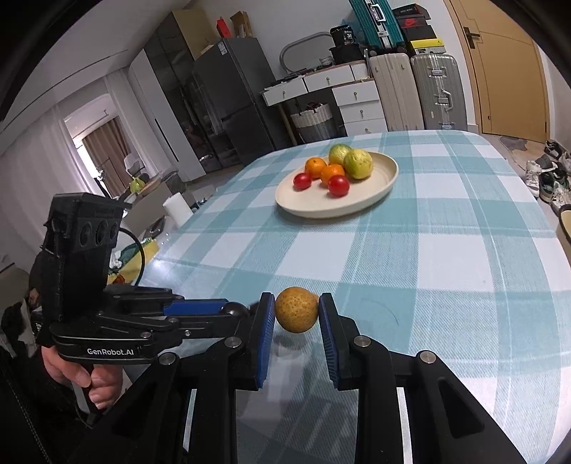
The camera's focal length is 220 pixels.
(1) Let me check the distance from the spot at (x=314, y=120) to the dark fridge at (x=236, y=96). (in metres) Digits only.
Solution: 1.0
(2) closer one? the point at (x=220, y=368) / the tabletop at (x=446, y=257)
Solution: point at (x=220, y=368)
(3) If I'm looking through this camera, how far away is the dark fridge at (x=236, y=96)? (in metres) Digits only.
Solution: 1.9
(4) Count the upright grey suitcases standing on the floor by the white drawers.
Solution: Two suitcases
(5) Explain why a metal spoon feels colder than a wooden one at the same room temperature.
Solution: Metal conducts heat away from your hand faster than wood does.
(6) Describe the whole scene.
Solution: A black gripper reaches over a long table in a home, with a round piece of orange fruit near its fingertips. Further along the table is a pale plate of fruit. Behind it are suitcases, white drawers, a dark fridge and a door.
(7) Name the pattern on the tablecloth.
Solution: Checked, with wide bands
